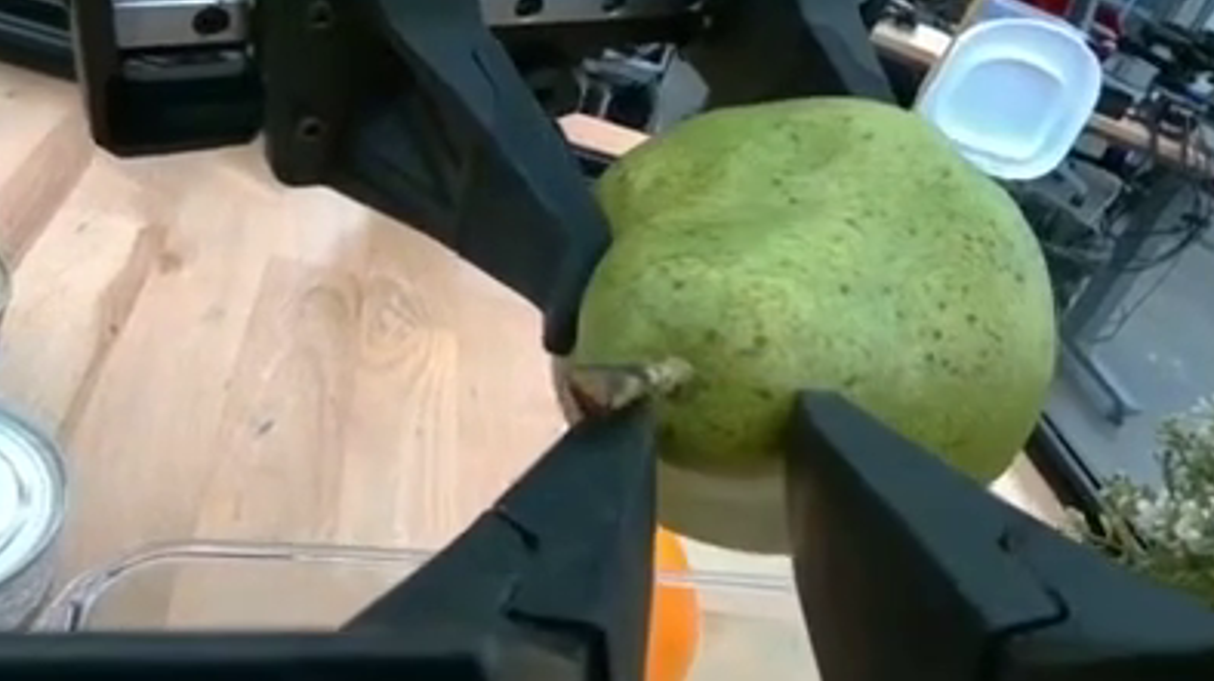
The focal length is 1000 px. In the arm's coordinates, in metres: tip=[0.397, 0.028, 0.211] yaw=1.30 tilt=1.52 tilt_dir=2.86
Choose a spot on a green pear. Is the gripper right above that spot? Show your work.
Green pear: at (821, 263)
Where the gripper would land: (713, 428)
Gap right in the picture: about 0.010 m
Gap up in the picture: about 0.019 m
Picture right, in the arm's axes = (cos(yaw), sin(yaw)) = (cos(1.30), sin(1.30)) = (0.267, 0.964)
Picture up, in the arm's axes = (-sin(yaw), cos(yaw)) = (-0.964, 0.267)
Move = gap right * picture right + gap up * picture up = 0.010 * (0.267, 0.964) + 0.019 * (-0.964, 0.267) = (-0.016, 0.015) m
Goal = tip + move = (0.397, 0.028) + (-0.016, 0.015) = (0.381, 0.043) m
Distance to move = sqrt((-0.016)^2 + 0.015^2) = 0.022 m
Lined up (within 0.02 m)? 0.022 >= 0.02, so no
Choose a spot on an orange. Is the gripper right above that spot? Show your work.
Orange: at (679, 639)
Where the gripper would land: (713, 428)
Gap right in the picture: about 0.059 m (measured parallel to the ground, though from here the point appears left of the landing spot)
Gap up in the picture: about 0.132 m (measured parallel to the ground, though from here the point appears below the landing spot)
Picture right, in the arm's axes = (cos(yaw), sin(yaw)) = (cos(1.30), sin(1.30)) = (0.267, 0.964)
Picture up, in the arm's axes = (-sin(yaw), cos(yaw)) = (-0.964, 0.267)
Move = gap right * picture right + gap up * picture up = 0.059 * (0.267, 0.964) + 0.132 * (-0.964, 0.267) = (-0.111, 0.092) m
Goal = tip + move = (0.397, 0.028) + (-0.111, 0.092) = (0.286, 0.120) m
Distance to move = sqrt((-0.111)^2 + 0.092^2) = 0.144 m
Lined up (within 0.02 m)? 0.144 >= 0.02, so no
